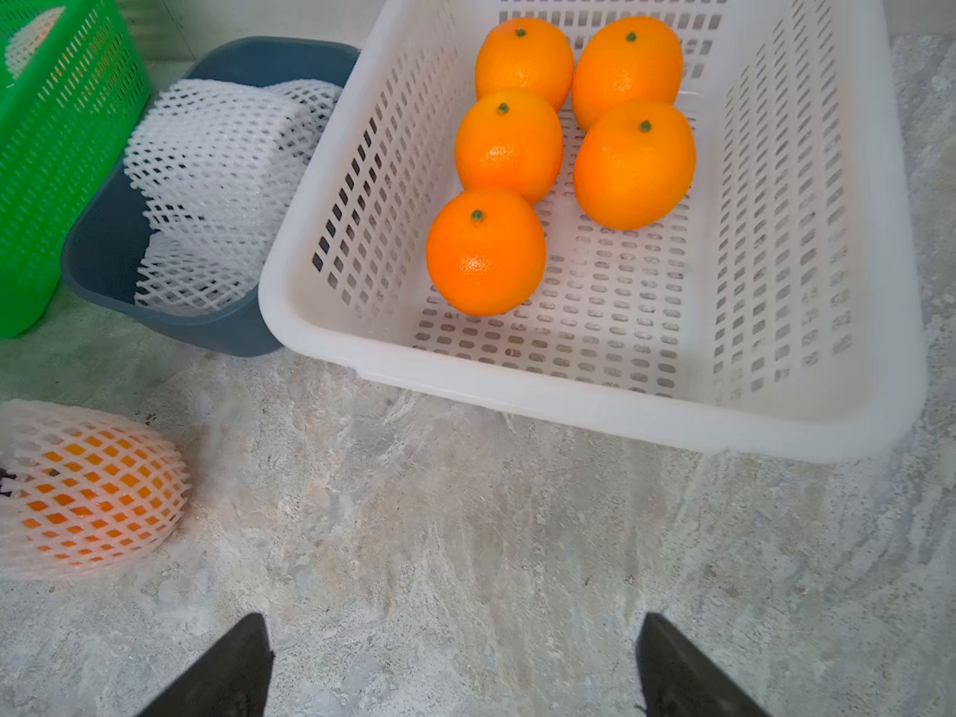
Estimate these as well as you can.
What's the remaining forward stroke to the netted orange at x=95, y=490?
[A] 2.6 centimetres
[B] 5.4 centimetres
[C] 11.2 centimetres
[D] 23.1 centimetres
C

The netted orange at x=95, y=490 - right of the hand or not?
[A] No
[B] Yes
A

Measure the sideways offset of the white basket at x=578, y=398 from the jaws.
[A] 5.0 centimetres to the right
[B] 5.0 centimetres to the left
A

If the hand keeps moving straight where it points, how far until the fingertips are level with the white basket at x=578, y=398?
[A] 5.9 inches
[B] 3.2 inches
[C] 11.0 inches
B

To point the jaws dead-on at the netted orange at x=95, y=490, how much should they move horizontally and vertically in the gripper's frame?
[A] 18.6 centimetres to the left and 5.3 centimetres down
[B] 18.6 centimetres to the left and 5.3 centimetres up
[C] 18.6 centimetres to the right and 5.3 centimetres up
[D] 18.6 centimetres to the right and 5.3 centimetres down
A

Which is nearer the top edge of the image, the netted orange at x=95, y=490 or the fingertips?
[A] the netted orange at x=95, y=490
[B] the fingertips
A

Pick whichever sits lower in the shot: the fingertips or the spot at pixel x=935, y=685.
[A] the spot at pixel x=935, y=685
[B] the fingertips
A

